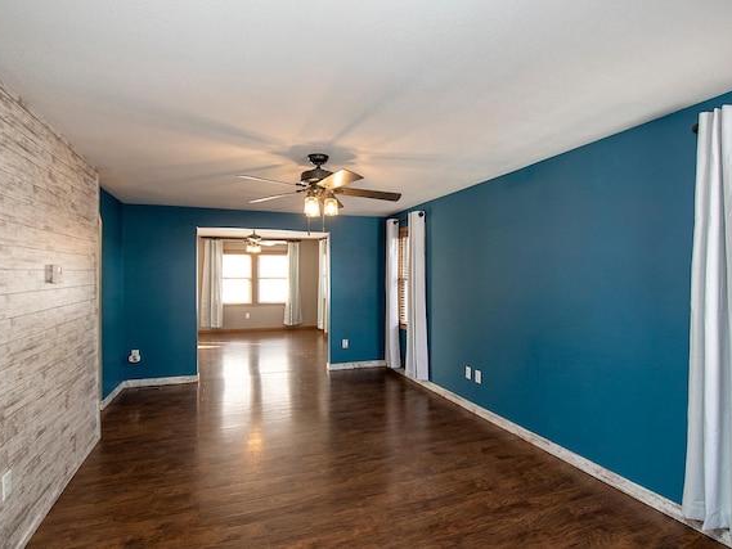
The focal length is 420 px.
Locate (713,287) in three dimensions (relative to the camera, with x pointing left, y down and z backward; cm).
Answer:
(-183, 7, -217)

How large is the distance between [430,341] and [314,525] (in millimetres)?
3258

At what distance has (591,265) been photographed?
10.3ft

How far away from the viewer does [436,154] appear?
3.39 m

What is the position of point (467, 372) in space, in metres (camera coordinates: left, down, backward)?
(-1.14, 1.10, -4.68)

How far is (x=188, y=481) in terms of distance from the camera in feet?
9.87

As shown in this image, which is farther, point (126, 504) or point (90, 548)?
point (126, 504)

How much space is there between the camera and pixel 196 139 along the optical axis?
2973mm

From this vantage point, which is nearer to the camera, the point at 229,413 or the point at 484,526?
the point at 484,526

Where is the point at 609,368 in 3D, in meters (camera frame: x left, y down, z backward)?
(-1.74, 0.67, -2.96)

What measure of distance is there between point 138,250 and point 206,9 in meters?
4.84

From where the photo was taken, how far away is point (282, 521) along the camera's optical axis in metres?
2.52

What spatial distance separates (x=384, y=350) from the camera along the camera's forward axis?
6.76 meters

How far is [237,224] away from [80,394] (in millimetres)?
3219

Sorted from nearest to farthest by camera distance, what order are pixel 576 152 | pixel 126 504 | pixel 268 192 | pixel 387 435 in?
pixel 126 504 → pixel 576 152 → pixel 387 435 → pixel 268 192

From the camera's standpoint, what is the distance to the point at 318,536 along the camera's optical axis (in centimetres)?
237

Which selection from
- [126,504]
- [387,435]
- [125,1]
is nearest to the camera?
[125,1]

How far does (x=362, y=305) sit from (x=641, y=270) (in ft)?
14.6

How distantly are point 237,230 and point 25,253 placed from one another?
411 centimetres

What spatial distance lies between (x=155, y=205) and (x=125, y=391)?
2.45m

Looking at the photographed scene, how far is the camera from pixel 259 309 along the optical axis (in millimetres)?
10519

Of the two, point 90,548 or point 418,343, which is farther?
point 418,343

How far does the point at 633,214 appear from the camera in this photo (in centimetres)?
278
